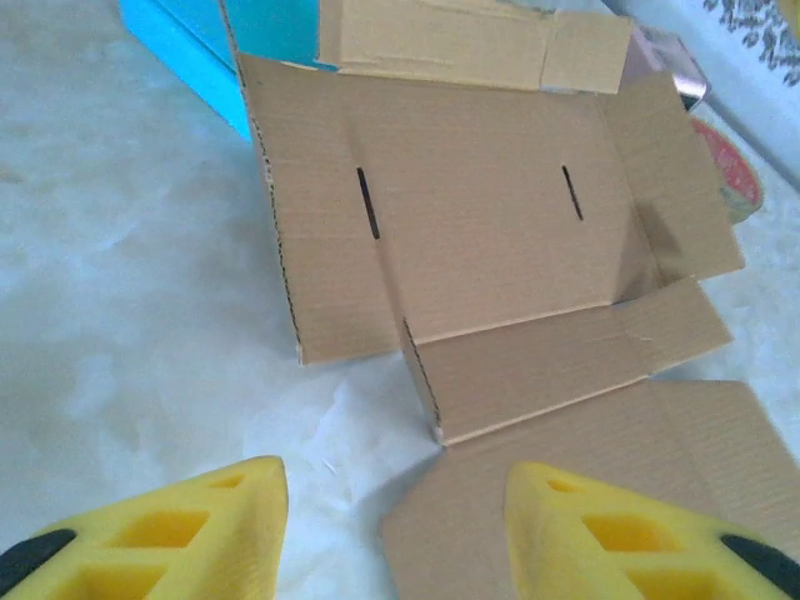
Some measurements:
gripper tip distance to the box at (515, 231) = 217 mm.
